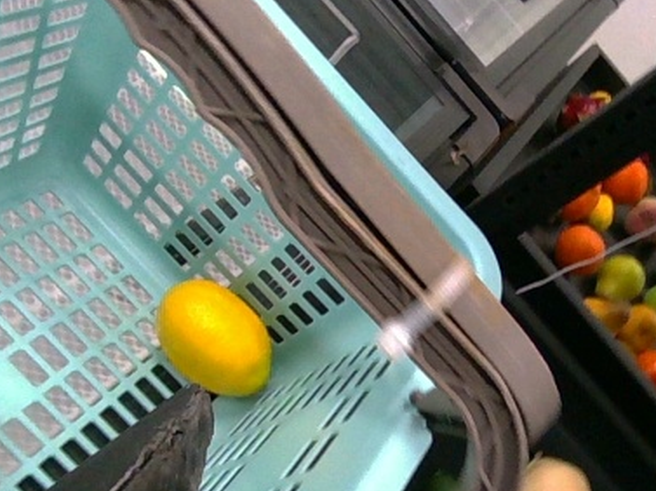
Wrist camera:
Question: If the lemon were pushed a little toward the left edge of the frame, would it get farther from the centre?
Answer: yes

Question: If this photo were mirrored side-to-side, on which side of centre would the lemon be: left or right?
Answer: right

